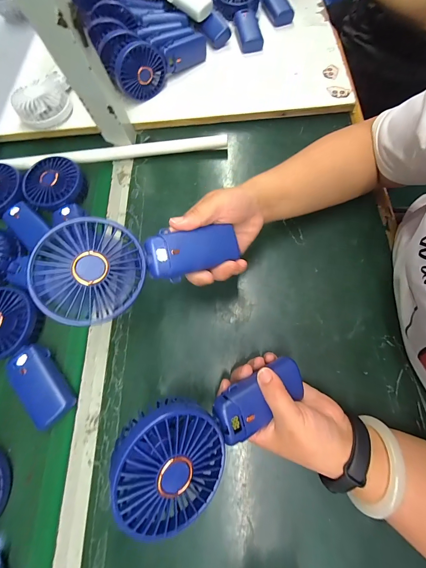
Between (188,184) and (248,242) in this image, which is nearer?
(248,242)

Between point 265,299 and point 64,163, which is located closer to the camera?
point 265,299

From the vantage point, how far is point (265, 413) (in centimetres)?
28.2

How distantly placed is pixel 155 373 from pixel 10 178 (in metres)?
0.375

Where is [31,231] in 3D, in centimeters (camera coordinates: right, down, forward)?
(-27.2, -8.8, 41.8)

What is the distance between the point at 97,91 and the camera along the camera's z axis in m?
0.328

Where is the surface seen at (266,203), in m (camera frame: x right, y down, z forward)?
(0.064, -0.099, 0.307)

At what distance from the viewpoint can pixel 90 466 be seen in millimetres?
361

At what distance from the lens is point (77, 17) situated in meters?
0.254

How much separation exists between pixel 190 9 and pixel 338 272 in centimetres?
54.4

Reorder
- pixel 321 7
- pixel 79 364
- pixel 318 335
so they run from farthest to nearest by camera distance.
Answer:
pixel 321 7
pixel 79 364
pixel 318 335

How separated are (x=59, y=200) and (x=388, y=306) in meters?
0.491

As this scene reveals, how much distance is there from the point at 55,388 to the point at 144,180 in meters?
0.305

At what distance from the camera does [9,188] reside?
0.423 m

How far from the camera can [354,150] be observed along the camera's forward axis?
0.316m

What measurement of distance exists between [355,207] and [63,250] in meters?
0.387

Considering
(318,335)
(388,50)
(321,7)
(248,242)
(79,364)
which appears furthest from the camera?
(388,50)

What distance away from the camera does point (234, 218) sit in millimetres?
283

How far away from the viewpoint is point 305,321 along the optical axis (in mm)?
367

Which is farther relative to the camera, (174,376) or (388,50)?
(388,50)

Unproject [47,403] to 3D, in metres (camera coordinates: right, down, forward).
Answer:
(-0.188, 0.127, 0.360)

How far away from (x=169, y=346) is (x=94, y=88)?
350 mm

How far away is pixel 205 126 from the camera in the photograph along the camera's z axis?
44.0cm
